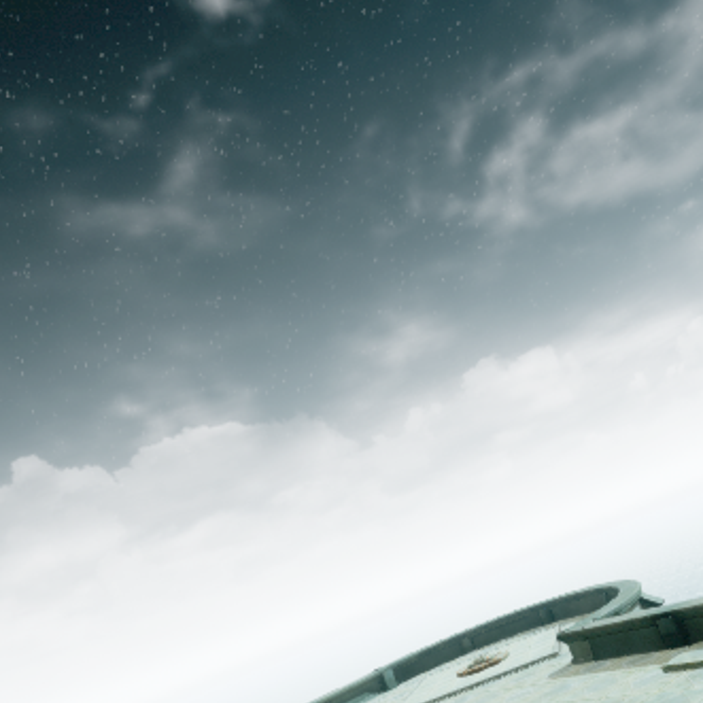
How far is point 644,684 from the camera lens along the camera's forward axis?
12.7 m

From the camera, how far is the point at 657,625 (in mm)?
14821

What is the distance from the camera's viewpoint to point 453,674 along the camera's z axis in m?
23.3

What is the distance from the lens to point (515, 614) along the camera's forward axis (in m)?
27.4

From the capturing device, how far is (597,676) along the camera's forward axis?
14.9 meters

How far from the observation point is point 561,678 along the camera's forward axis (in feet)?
53.3

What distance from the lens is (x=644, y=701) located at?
1166 centimetres

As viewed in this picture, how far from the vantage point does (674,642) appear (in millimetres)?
14376

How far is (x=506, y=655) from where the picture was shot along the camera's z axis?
22.0m
